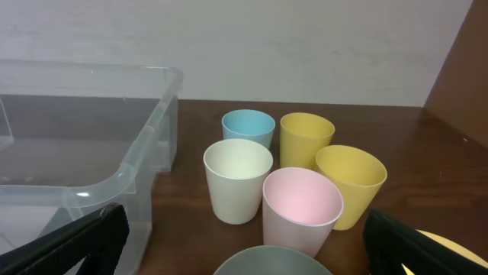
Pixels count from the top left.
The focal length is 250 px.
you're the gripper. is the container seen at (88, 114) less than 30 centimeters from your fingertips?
nope
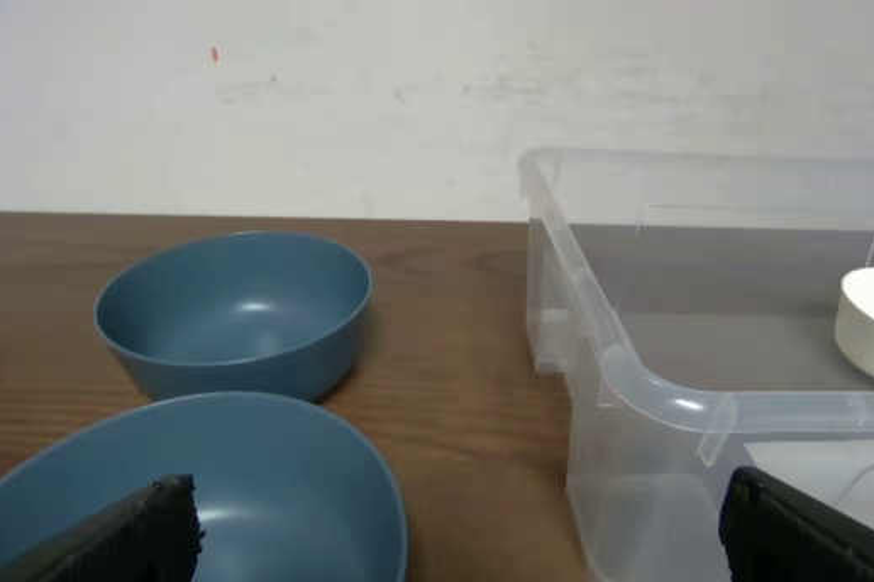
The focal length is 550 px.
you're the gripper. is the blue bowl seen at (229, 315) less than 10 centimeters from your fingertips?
nope
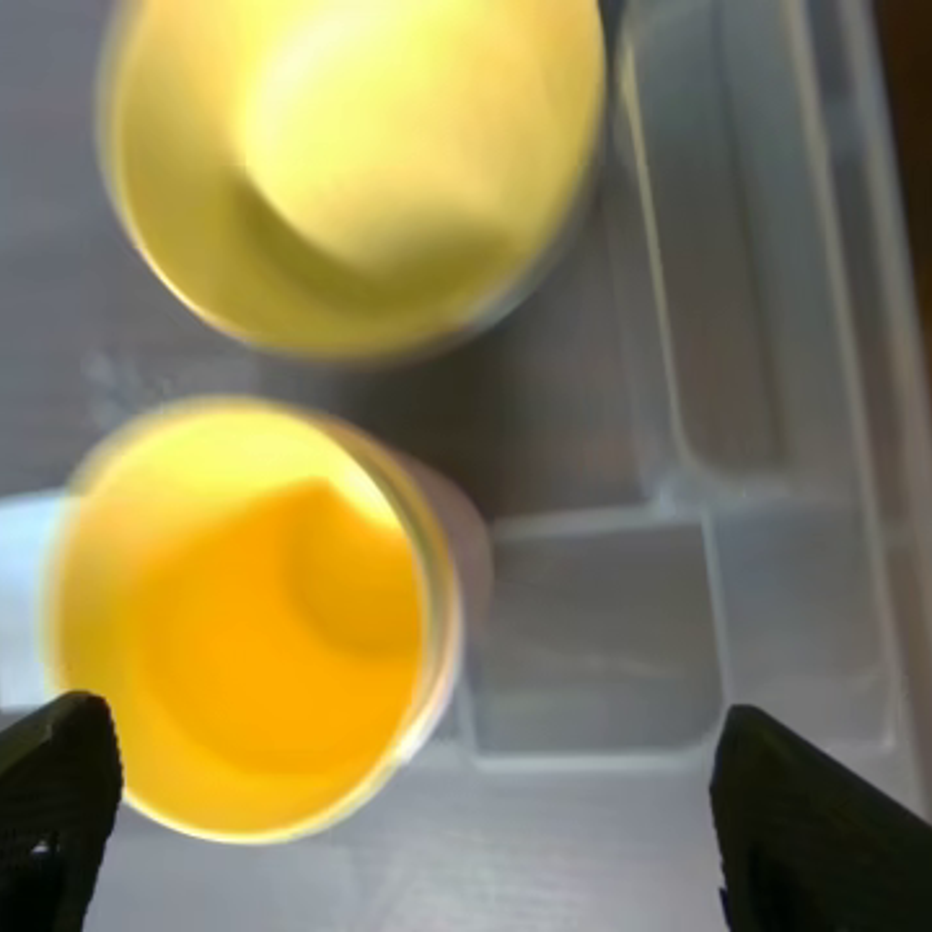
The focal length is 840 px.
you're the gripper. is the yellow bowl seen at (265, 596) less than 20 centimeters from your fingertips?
yep
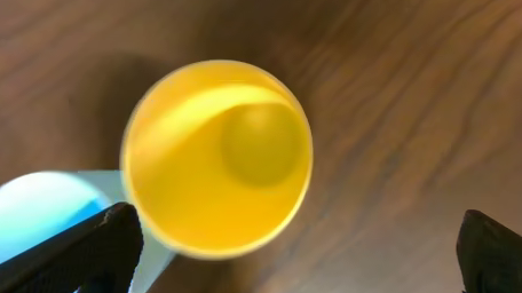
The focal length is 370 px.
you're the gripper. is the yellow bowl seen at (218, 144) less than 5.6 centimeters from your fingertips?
nope
